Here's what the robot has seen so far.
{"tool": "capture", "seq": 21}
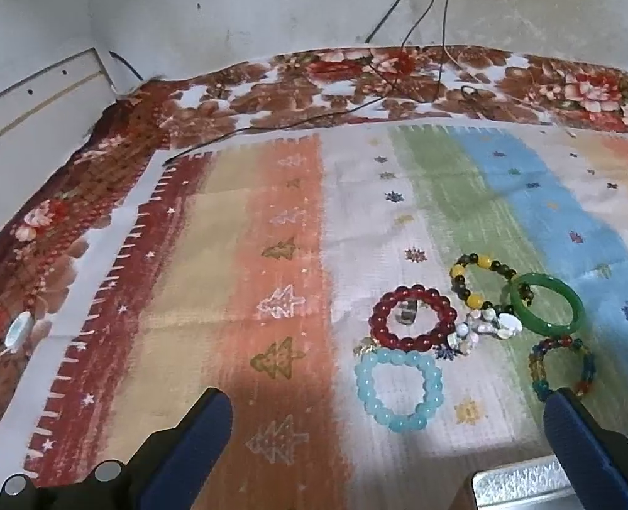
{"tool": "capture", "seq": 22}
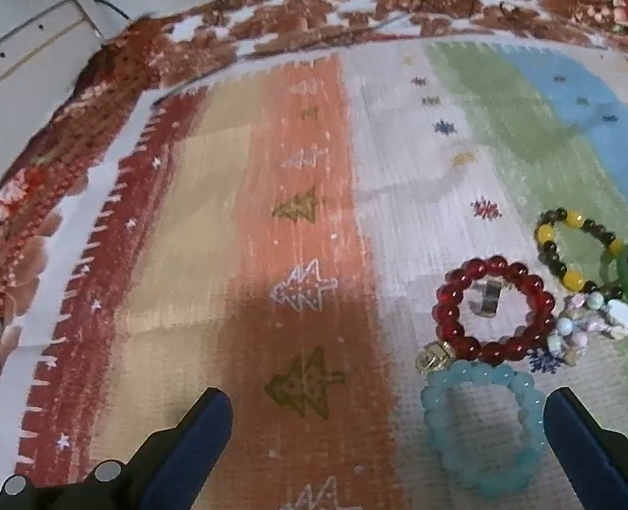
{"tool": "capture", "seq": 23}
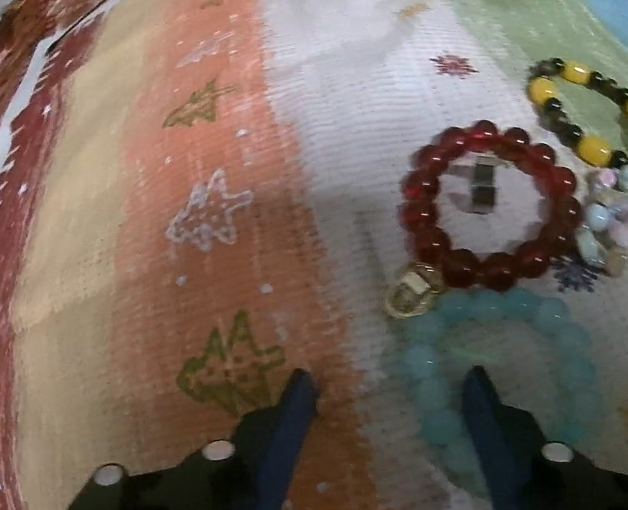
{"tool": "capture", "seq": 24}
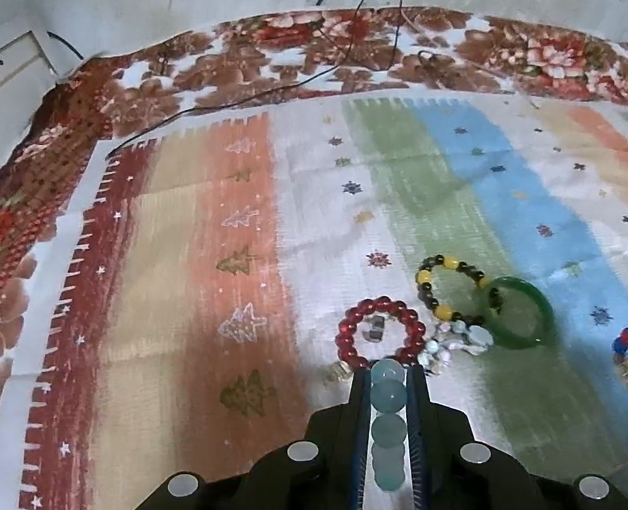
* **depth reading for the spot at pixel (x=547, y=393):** 24 centimetres
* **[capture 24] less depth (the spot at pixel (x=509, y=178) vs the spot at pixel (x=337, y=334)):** The spot at pixel (x=337, y=334)
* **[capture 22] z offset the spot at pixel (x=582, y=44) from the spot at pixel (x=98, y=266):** 17 centimetres
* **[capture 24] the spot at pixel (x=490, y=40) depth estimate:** 76 centimetres
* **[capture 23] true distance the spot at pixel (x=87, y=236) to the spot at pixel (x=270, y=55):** 14 centimetres
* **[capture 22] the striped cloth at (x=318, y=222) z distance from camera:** 27 centimetres
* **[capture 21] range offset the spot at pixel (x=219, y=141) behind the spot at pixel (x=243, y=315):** 35 centimetres
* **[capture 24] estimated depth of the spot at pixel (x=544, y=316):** 29 centimetres
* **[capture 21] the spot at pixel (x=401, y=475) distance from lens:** 20 centimetres
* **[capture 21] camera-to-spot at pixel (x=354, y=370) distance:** 27 centimetres
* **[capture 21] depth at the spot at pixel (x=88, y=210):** 54 centimetres
